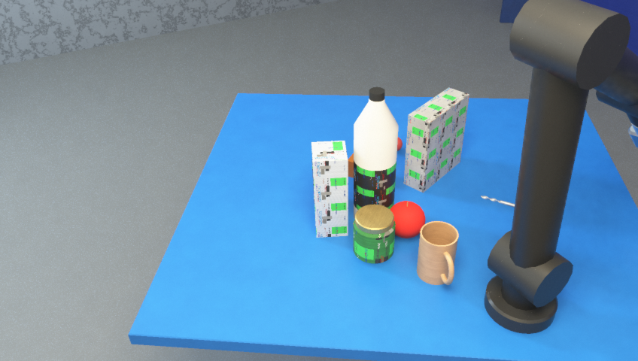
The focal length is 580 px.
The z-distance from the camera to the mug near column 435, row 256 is 106 cm.
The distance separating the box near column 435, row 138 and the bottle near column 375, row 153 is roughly 21 cm.
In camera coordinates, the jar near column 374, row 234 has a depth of 111 cm.
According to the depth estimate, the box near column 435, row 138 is 127 cm from the camera.
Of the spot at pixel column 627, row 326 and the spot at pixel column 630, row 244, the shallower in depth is the spot at pixel column 627, row 326.
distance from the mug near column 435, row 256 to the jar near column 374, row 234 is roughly 12 cm
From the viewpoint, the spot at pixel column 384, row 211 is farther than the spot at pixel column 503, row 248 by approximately 16 cm.
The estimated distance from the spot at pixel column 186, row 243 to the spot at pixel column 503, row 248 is 65 cm.
